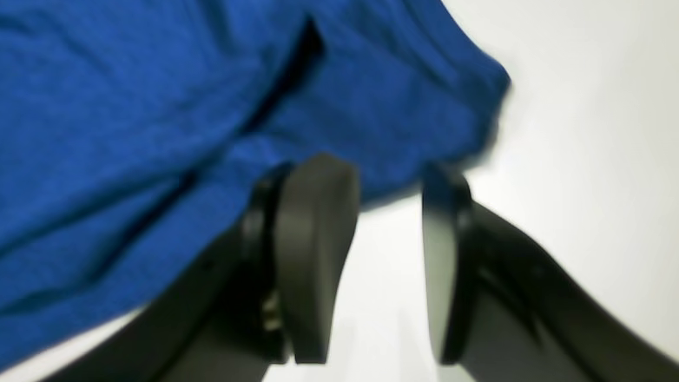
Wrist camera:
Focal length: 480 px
Which one is more in the foreground, the spot at [187, 359] or the spot at [189, 14]? The spot at [187, 359]
From where this photo was taken, how far away is the spot at [513, 377]? Approx. 7.3 centimetres
Range to the spot at [161, 360]? Approx. 6.2 centimetres
distance from camera to the spot at [127, 261]? Approx. 25.3 centimetres
Looking at this photo, what's the depth of the spot at [527, 167]? Approx. 17.6 centimetres
What is the depth value of the spot at [402, 321]? Approx. 18.3 centimetres
How far is the spot at [161, 360] located from the spot at [187, 359]? Approx. 0.4 centimetres
What's the straight distance from the spot at [189, 14] over to the spot at [527, 167]? Approx. 20.9 centimetres
